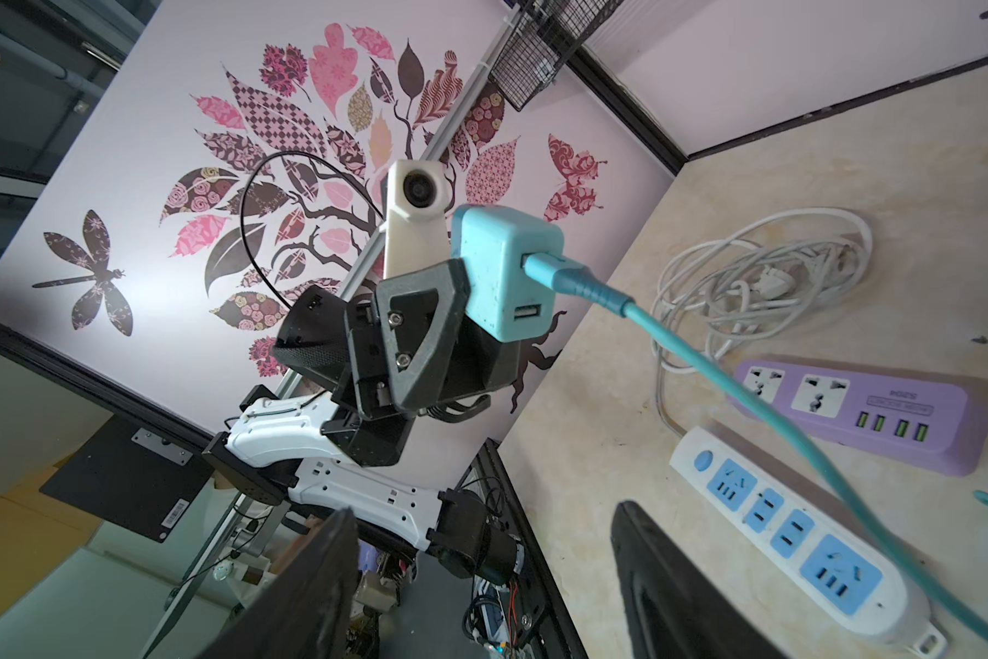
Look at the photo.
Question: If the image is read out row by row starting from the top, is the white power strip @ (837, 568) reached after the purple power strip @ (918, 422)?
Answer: yes

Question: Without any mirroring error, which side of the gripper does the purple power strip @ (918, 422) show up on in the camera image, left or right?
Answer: right

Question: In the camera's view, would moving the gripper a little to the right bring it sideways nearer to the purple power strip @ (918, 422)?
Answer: yes

